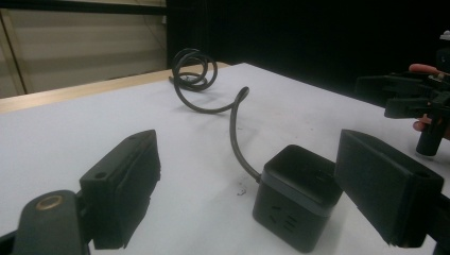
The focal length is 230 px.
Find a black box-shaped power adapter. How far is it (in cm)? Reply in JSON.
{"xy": [298, 191], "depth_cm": 17.0}
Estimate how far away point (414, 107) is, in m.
0.257
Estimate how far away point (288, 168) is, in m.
0.189
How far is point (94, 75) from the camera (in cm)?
144.0
